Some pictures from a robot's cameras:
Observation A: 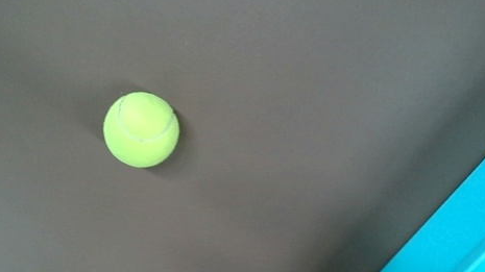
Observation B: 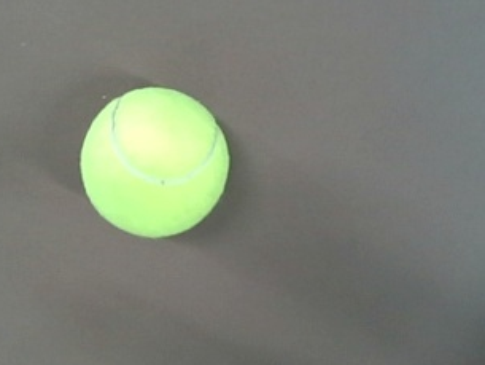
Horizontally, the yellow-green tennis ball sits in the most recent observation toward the left.
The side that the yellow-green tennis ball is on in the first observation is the left.
